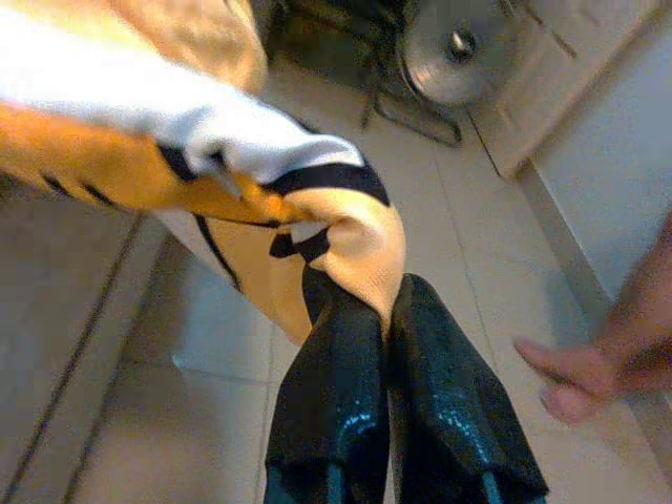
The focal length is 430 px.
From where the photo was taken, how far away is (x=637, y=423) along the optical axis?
3.382ft

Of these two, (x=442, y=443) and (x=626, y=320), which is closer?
(x=442, y=443)

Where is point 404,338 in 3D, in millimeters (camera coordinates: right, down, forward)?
(11, 14, 71)

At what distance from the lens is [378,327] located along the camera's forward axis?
0.243ft

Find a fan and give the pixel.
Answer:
(456,47)

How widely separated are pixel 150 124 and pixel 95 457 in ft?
2.235

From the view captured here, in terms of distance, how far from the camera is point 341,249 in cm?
8.0

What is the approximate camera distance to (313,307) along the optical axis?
8.4cm

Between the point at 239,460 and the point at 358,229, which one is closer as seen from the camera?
the point at 358,229

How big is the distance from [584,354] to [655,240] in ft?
0.887

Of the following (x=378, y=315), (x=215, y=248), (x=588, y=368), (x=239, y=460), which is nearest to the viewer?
(x=378, y=315)

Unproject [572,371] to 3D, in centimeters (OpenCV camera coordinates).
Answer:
(50.3, 24.9, 91.3)

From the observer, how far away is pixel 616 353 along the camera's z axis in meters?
0.864

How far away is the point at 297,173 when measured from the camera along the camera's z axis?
86 millimetres

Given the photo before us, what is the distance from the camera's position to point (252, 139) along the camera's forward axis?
0.086 metres

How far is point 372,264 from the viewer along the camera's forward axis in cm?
7.9

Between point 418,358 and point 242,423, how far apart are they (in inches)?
29.37
